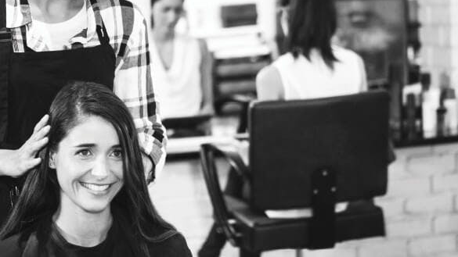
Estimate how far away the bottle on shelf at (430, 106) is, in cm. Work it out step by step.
Opposite edges: (430, 73), (430, 138)
Physical size ≈ 25.7 cm
Apparent size = 138 − 73 = 65 px
Focal length ≈ 840 px
Distance from the camera = focal length × physical size / apparent size = 840 × 25.7 / 65 = 332.1 cm
